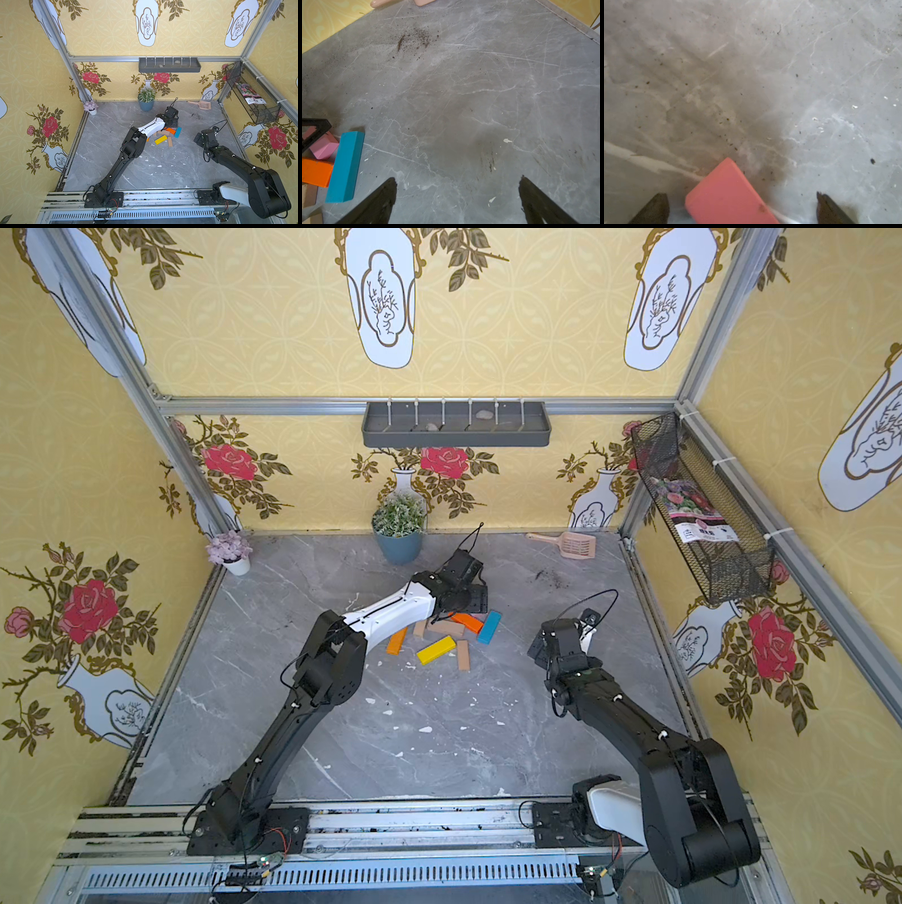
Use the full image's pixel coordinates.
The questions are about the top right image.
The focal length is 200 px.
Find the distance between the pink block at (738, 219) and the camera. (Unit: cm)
Somewhere near 8.6 cm.
